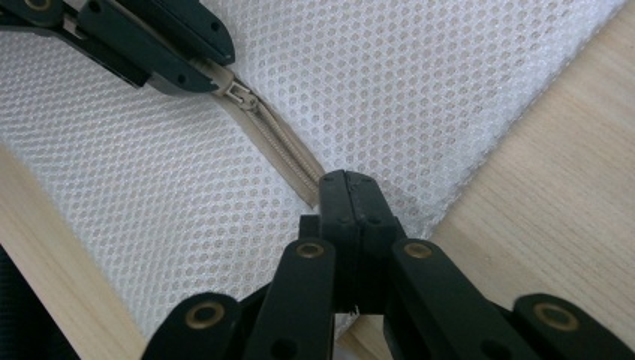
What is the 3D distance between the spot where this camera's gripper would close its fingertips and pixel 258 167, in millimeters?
33

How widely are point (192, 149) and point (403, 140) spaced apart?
8.0 centimetres

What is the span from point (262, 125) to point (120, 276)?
8.0cm

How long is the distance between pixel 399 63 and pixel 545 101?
48 millimetres

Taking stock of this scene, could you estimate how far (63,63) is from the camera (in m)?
0.15

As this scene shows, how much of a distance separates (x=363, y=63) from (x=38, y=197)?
0.15 metres

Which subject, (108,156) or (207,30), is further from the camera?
(108,156)

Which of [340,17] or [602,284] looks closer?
[602,284]

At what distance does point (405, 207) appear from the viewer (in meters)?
0.10

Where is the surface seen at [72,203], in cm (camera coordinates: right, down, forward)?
(-10.1, 1.0, 13.4)

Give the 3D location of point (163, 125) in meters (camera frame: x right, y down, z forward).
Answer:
(-0.062, -0.022, 0.132)

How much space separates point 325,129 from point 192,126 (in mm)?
57

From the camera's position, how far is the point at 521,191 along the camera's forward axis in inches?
4.06

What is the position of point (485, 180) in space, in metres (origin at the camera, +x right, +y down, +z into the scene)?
(0.055, 0.000, 0.105)

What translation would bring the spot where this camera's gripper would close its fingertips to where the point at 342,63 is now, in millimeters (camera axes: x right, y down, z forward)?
(0, -48, 5)

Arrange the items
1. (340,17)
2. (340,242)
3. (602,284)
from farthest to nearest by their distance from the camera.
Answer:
1. (340,17)
2. (602,284)
3. (340,242)

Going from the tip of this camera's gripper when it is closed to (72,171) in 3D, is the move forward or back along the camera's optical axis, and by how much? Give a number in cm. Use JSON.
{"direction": "forward", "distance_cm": 2.5}

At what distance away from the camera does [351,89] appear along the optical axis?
0.11 metres

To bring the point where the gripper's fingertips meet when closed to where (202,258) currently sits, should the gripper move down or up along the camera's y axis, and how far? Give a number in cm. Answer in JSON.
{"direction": "down", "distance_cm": 2.0}

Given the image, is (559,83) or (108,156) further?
(108,156)

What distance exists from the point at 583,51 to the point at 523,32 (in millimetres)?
25

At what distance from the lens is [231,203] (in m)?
0.12

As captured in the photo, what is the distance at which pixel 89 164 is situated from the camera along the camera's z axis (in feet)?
0.45

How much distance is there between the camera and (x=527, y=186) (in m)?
0.10

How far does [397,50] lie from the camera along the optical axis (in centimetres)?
10.7

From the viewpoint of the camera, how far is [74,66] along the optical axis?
0.14m

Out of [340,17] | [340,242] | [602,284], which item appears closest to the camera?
[340,242]
